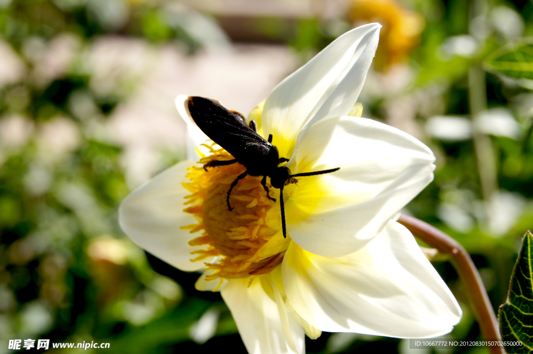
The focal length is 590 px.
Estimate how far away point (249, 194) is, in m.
0.10
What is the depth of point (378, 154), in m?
0.09
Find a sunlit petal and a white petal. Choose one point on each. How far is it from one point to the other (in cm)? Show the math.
Sunlit petal: at (353, 185), depth ≈ 8.9 cm
White petal: at (372, 289), depth ≈ 8.8 cm
Difference in the image plane ≈ 1.6 cm
Depth difference = 8.9 - 8.8 = 0.1 cm
Distance = √(difference in the image plane² + depth difference²) = √(1.6² + 0.1²) = 1.6 cm
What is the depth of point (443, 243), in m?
0.10
